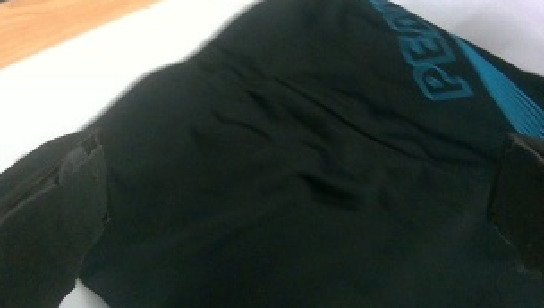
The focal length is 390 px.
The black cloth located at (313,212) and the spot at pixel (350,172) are 3.8 centimeters apart.
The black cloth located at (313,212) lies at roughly 23.4 centimeters from the camera.
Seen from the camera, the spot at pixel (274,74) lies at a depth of 28.5 centimeters.
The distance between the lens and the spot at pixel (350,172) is 25.2 centimeters.
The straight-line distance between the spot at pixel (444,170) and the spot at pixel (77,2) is 33.7 centimeters.
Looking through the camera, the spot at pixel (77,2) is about 34.1 centimeters away.
